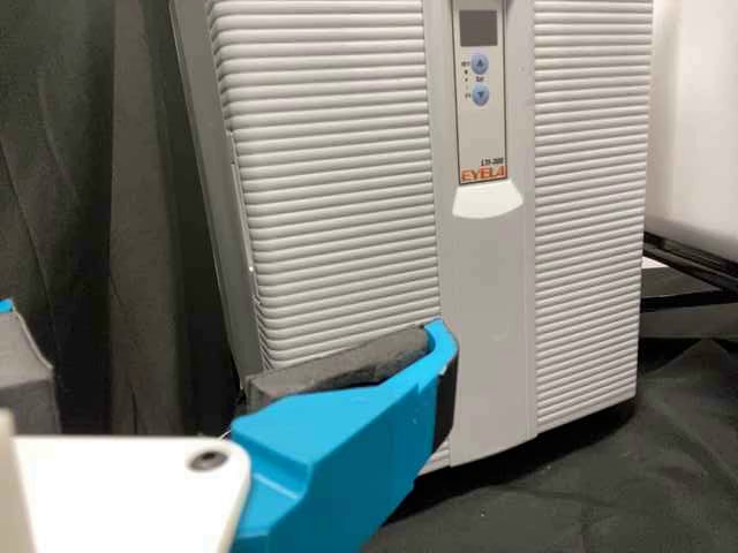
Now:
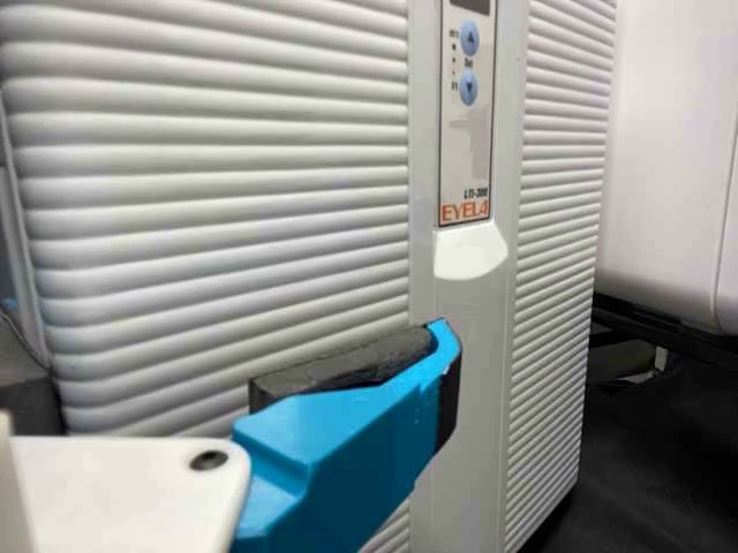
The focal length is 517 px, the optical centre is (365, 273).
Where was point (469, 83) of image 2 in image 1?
[481, 91]
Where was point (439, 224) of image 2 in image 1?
[460, 183]
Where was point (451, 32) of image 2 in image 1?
[463, 63]
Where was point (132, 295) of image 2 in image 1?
[276, 217]
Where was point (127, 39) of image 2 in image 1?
[272, 107]
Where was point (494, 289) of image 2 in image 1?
[510, 227]
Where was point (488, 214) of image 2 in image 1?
[505, 175]
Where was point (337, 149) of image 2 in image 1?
[379, 144]
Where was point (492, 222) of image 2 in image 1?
[509, 181]
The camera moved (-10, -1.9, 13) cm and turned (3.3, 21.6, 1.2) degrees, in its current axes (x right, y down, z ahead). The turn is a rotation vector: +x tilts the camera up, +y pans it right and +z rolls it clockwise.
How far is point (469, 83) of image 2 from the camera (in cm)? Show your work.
Match in image 1: (481, 91)
Lens distortion: small
Corrected for the turn = (481, 91) rotated by (-3.3, -21.6, -1.2) degrees = (280, 126)
Parallax in x = 280 - 469 = -189 px
Pixels from centre = 280 - 365 = -85 px
Depth = (focal length * move right - pixels from centre * move ahead) / parallax = (517 * (-10) - (-85) * 13) / (-189) = (-5170 - (-1105)) / (-189) = -4065 / (-189) = 21.5 cm
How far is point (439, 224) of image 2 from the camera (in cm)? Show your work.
Match in image 1: (460, 183)
Lens distortion: small
Corrected for the turn = (460, 183) rotated by (-3.3, -21.6, -1.2) degrees = (261, 214)
Parallax in x = 261 - 439 = -178 px
Pixels from centre = 261 - 365 = -104 px
Depth = (focal length * move right - pixels from centre * move ahead) / parallax = (517 * (-10) - (-104) * 13) / (-178) = (-5170 - (-1352)) / (-178) = -3818 / (-178) = 21.4 cm
